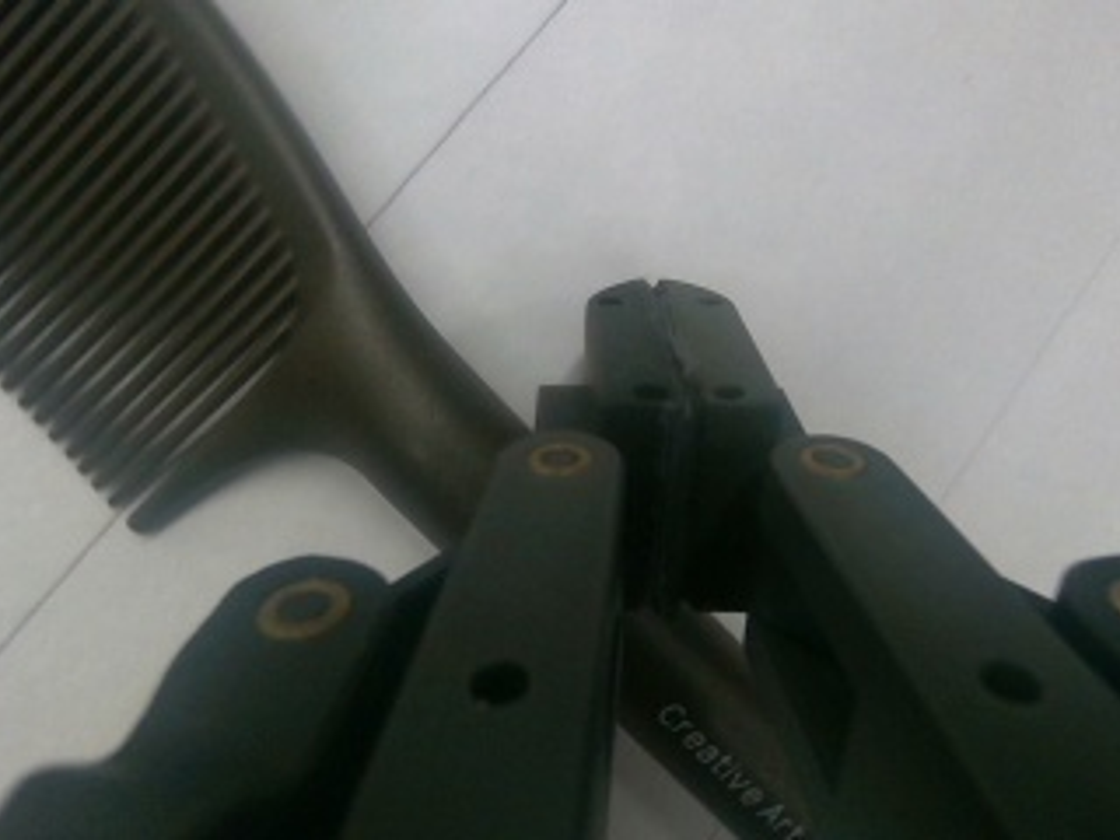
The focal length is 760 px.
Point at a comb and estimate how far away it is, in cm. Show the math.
Position in the image: (113, 225)
Edge pixels: (22, 400), (300, 134)
Apparent size = √((300 - 22)² + (400 - 134)²) = 385 px
Real size ≈ 4.5 cm
Distance from the camera = focal length · real size / apparent size = 760 · 4.5 / 385 = 8.9 cm
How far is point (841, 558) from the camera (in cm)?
6.3
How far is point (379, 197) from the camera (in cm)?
10.3
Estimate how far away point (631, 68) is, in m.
0.110
